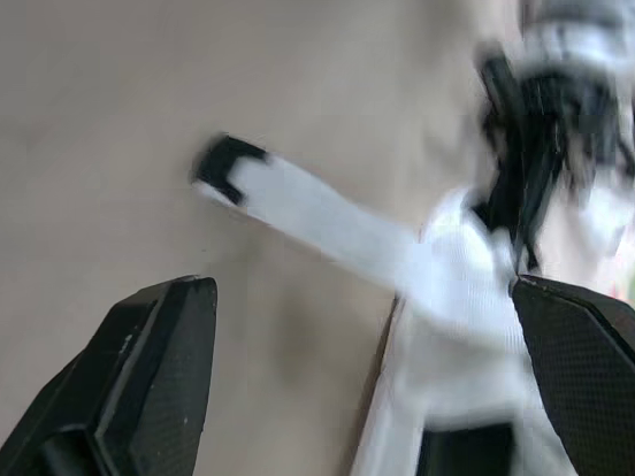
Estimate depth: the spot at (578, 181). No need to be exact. 23 cm
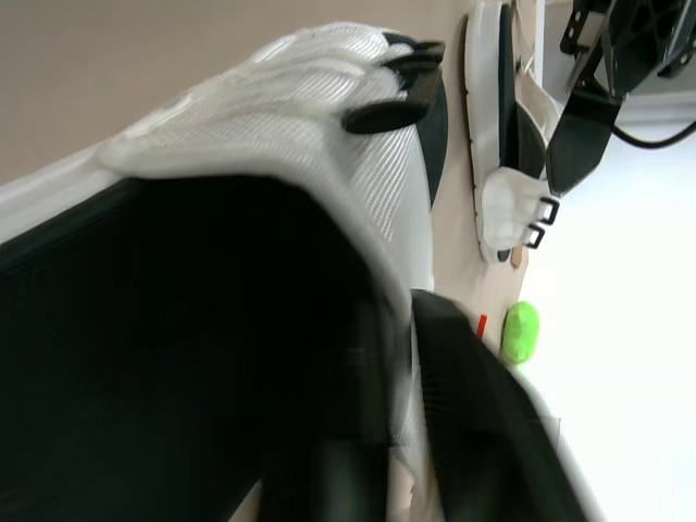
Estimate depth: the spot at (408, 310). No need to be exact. 8 cm
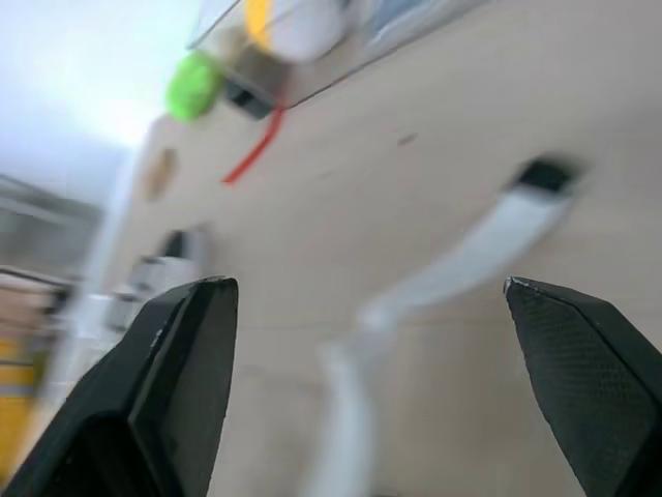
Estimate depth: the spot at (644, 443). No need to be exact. 6 cm
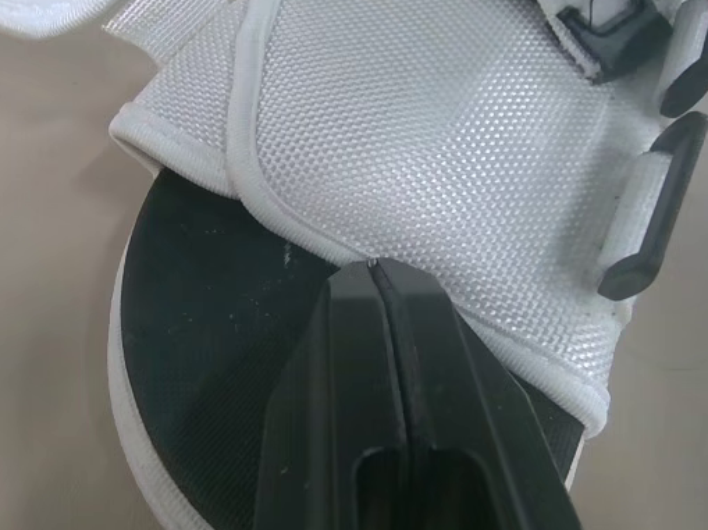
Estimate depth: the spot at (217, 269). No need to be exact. 10 cm
